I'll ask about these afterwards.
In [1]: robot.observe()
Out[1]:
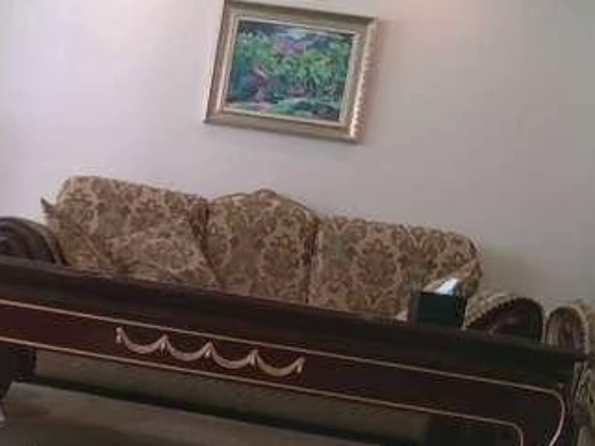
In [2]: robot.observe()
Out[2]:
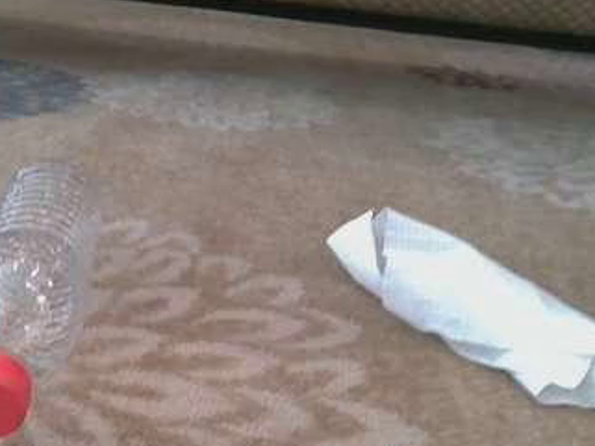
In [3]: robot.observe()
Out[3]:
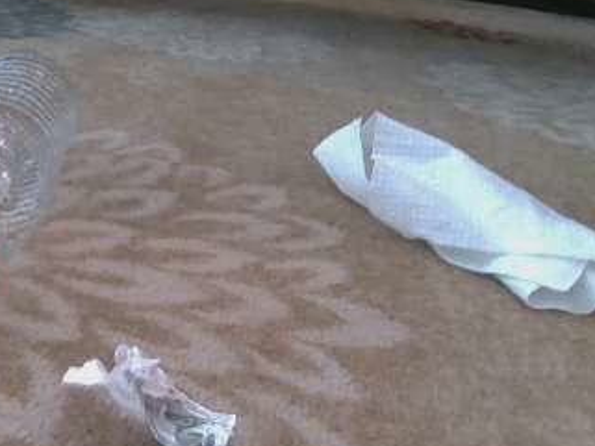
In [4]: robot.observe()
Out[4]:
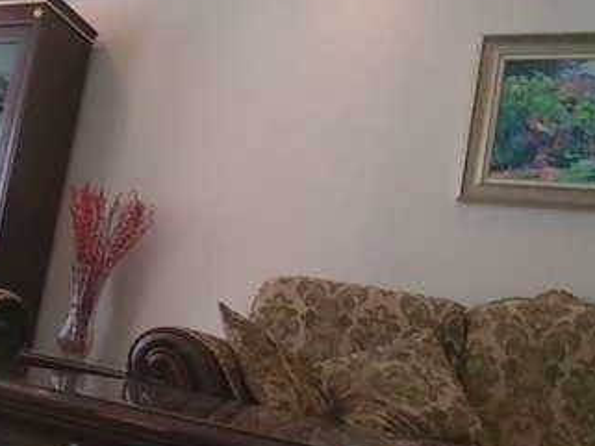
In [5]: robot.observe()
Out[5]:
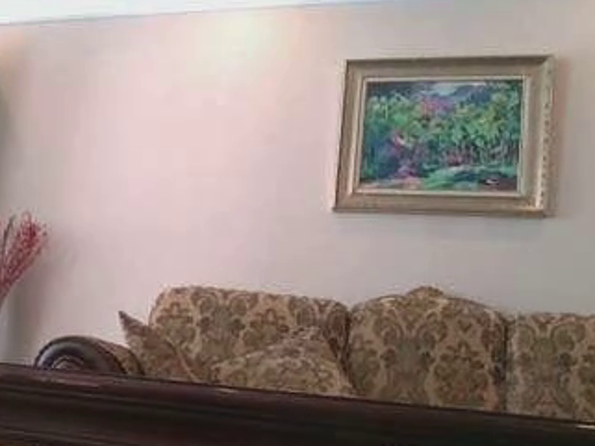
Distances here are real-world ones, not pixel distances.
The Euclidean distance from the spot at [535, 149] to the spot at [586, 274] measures 0.5 metres.
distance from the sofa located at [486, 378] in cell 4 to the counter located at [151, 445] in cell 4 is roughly 1.8 metres
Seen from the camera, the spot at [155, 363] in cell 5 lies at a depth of 2.2 metres.
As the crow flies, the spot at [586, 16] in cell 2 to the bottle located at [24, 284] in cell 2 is 1.8 metres.
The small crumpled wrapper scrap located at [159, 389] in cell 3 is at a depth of 0.2 metres.
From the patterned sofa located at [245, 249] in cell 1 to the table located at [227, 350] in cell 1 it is 1.8 metres.
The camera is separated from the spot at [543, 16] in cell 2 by 1.9 metres.
